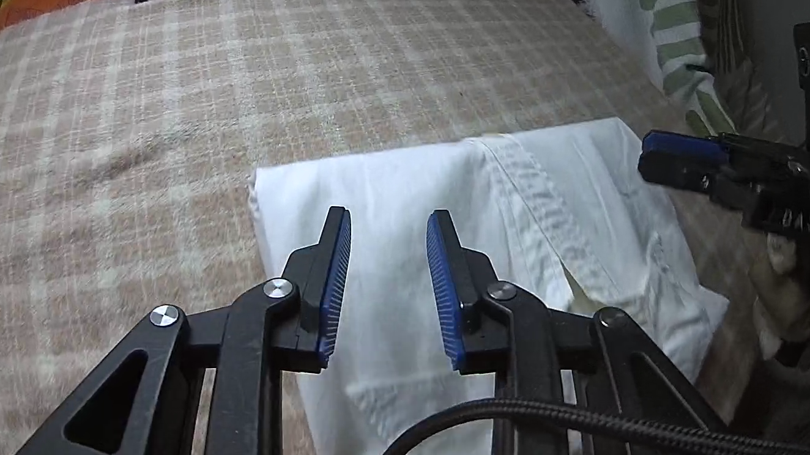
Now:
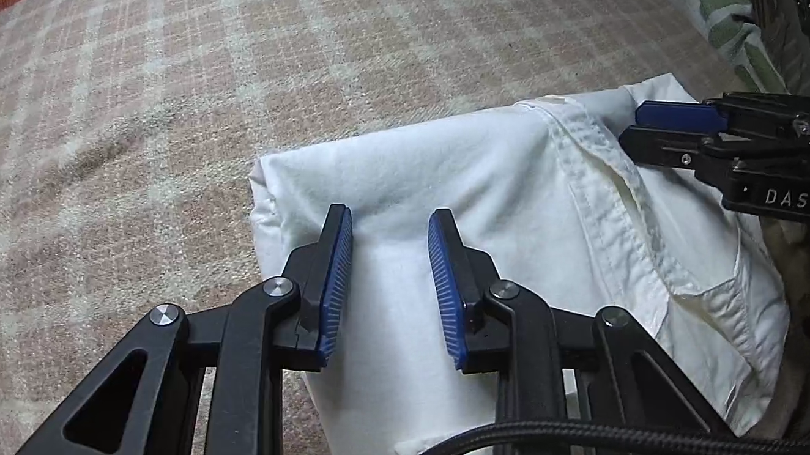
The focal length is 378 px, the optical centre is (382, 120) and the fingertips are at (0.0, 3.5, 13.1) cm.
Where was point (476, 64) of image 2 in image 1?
[429, 109]
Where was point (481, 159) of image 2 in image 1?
[430, 183]
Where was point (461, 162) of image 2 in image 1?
[413, 185]
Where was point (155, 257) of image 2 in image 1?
[173, 241]
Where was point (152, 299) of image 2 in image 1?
[169, 271]
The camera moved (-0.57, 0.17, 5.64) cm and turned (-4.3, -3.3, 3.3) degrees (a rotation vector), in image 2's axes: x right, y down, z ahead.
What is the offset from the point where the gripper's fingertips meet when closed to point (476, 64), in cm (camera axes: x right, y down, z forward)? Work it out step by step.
In image 1: (429, 109)
Lens distortion: too large to triangulate
Depth by eye: about 21.0 cm
Right of the camera: about 5.4 cm
Down from the camera: about -3.2 cm
From the fingertips = (right, down, depth) - fingertips = (5.4, -3.2, 21.0) - (0.0, 3.5, 13.1) = (5.4, -6.7, 7.9) cm
Is that point where the fingertips would close? no
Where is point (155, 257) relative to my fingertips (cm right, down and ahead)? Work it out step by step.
In image 1: (173, 241)
Lens distortion: significant, but it mostly cancels in the depth
Without the rotation = (173, 241) rotated by (4.3, 3.3, -3.3) degrees = (211, 218)
Disparity in x = 211 - 155 = 56 px
Pixels from centre = 211 - 382 = -171 px
Depth = (focal length * move right - pixels from centre * move ahead) / disparity = (378 * (-0.57) - (-171) * 5.64) / 56 = (-215.46 - (-964.44)) / 56 = 748.98 / 56 = 13.4 cm
Right of the camera: about -9.8 cm
Down from the camera: about 6.0 cm
From the fingertips = (right, down, depth) - fingertips = (-9.8, 6.0, 13.4) - (0.0, 3.5, 13.1) = (-9.8, 2.5, 0.3) cm
Is that point where the fingertips would close? no
